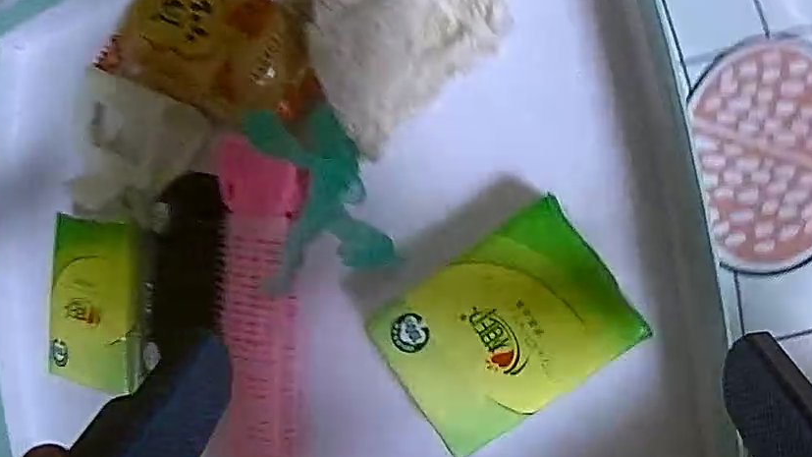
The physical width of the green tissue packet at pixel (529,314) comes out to 6.2 centimeters.
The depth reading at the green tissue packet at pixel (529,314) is 15.1 centimeters.
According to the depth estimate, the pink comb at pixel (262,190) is 16.8 centimeters from the camera.
